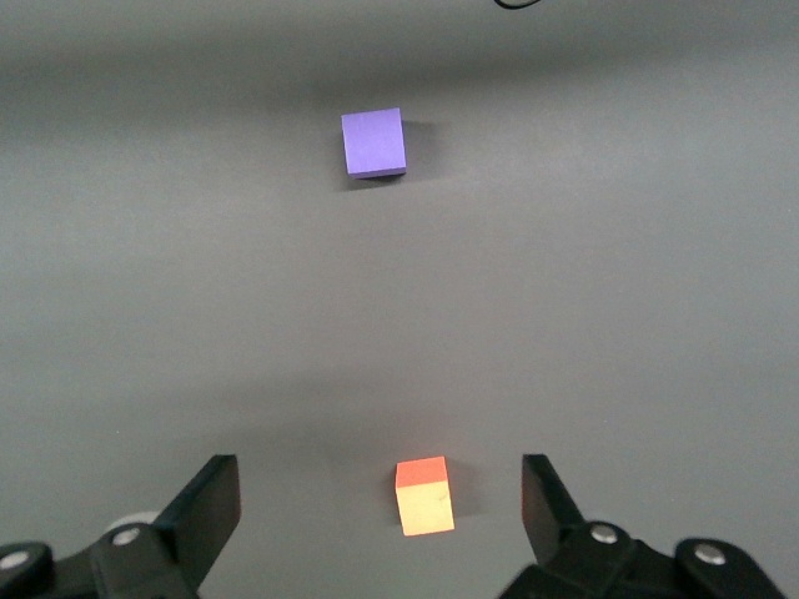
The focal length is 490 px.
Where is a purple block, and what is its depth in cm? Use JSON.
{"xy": [372, 134], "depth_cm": 50.3}
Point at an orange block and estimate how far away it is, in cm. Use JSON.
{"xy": [422, 483], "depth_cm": 55.6}
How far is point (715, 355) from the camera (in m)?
0.58
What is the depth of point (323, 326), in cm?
58.9
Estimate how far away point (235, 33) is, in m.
0.54
